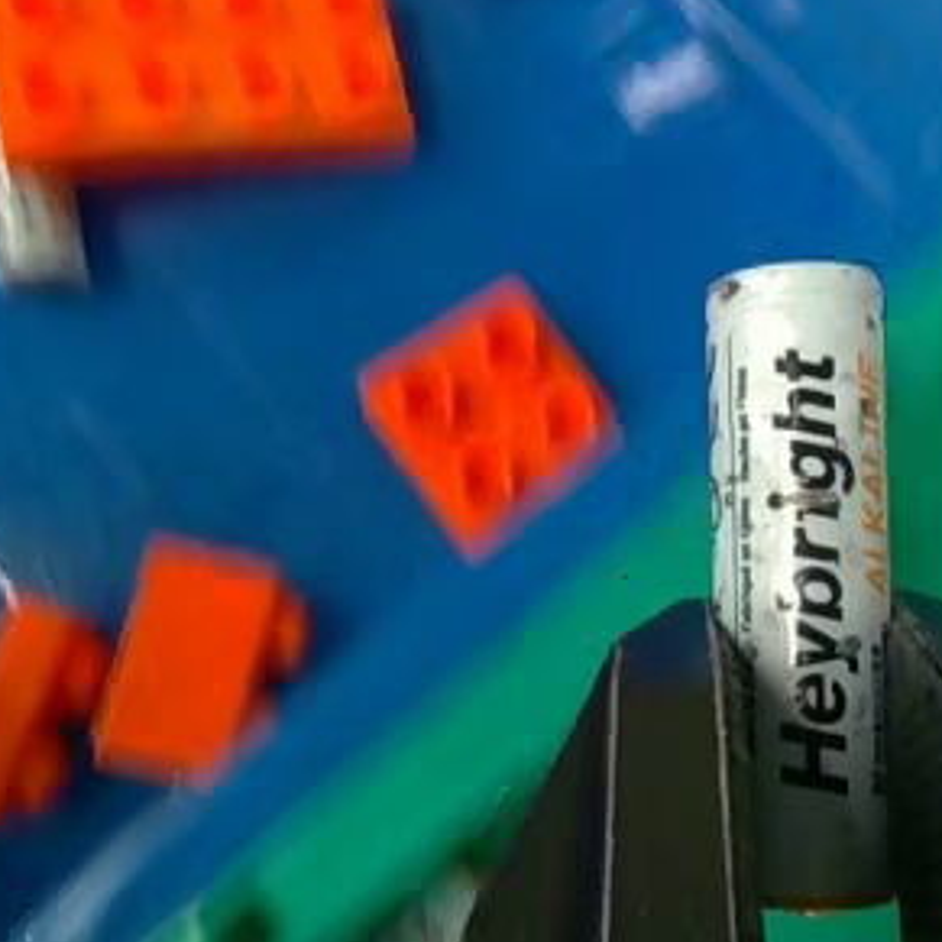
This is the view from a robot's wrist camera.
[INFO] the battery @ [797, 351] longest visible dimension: 47 millimetres
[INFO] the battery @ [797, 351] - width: 13 millimetres
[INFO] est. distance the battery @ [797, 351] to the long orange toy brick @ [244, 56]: 141 millimetres
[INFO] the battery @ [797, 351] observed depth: 94 millimetres
